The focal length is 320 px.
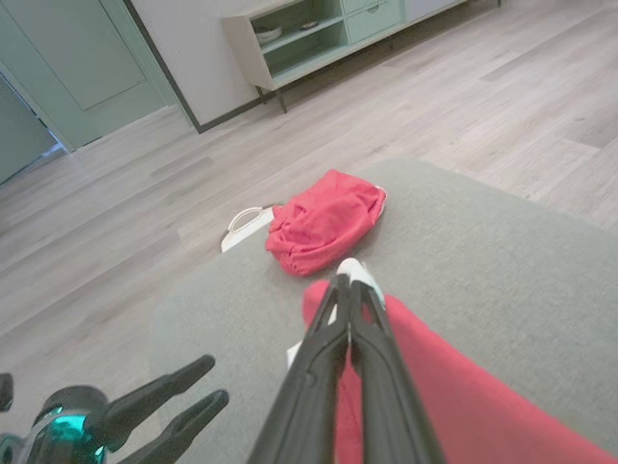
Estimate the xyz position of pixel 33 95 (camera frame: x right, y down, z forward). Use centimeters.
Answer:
(-196.8, -97.6, 249.5)

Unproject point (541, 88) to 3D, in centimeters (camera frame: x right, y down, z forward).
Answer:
(100.2, -62.6, 130.0)

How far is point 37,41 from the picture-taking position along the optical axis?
2.37m

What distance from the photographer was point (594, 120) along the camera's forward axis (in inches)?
40.64

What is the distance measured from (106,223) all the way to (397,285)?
1748 millimetres

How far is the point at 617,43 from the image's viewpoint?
140.3 cm

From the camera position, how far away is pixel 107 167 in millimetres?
2327

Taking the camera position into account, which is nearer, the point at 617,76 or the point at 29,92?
the point at 617,76

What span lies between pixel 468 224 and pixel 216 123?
212.4 cm

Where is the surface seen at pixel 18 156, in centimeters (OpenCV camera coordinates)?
(-227.3, -59.0, 272.6)

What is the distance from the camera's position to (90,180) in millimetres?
2245

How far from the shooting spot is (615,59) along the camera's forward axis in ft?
4.26

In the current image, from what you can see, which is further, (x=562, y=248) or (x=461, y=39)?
(x=461, y=39)

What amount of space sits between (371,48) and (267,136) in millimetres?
1302

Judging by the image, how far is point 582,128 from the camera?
3.338ft

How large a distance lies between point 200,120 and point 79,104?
1.17m

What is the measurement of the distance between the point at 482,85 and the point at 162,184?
1706 millimetres

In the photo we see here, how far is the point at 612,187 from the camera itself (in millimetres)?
796

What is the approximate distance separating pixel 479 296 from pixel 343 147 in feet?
4.12

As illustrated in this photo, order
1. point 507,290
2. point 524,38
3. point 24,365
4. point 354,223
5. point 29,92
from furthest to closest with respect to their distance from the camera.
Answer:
point 29,92, point 524,38, point 24,365, point 354,223, point 507,290

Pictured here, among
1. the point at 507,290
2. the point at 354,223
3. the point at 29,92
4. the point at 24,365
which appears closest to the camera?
the point at 507,290

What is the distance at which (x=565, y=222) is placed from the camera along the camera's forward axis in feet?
1.09

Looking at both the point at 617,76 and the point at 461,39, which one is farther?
the point at 461,39
